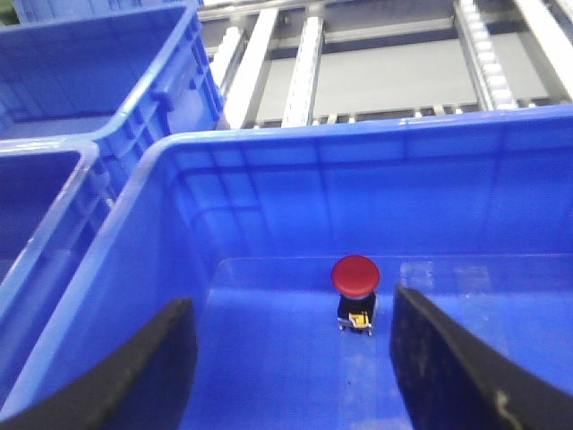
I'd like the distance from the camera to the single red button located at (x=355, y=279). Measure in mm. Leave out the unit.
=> 352
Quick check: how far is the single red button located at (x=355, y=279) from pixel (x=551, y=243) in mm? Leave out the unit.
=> 197
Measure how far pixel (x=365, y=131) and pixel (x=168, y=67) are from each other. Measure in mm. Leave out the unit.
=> 283
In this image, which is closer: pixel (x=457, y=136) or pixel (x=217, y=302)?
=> pixel (x=457, y=136)
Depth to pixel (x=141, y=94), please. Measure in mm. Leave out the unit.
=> 458
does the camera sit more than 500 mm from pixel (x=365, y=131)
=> No.
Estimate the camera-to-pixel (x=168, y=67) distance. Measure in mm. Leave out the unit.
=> 518
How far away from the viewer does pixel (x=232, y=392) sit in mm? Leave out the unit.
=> 381
